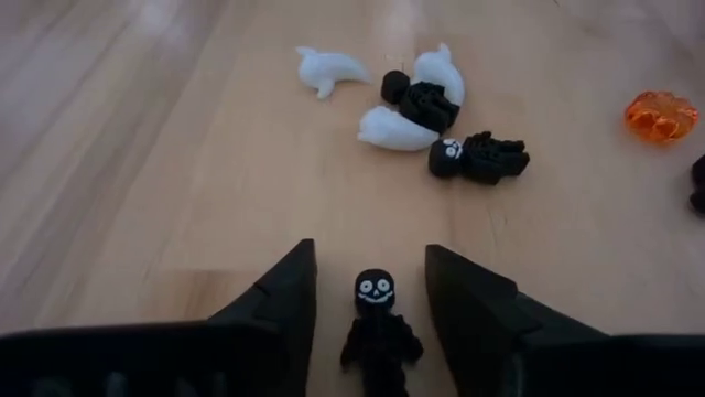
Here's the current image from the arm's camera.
A grasp on the orange pumpkin @ (x=661, y=115) requires a jaw opening of about 0.021m.
